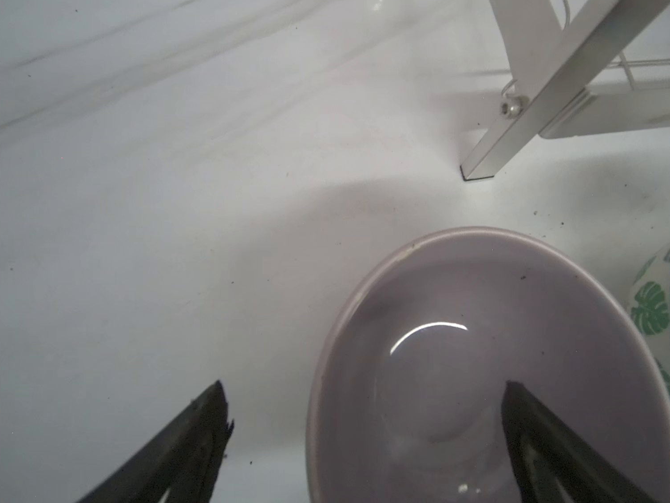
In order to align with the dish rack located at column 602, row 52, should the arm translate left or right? Right, judging by the image.
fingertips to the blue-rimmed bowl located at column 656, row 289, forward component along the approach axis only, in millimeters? Roughly 41mm ahead of the tips.
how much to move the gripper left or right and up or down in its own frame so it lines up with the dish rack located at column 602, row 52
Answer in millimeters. It's 82mm right and 93mm up.
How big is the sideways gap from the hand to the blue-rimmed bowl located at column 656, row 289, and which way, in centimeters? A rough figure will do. Approximately 13cm right.
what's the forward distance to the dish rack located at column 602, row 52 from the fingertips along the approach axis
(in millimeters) I'd say 54mm.
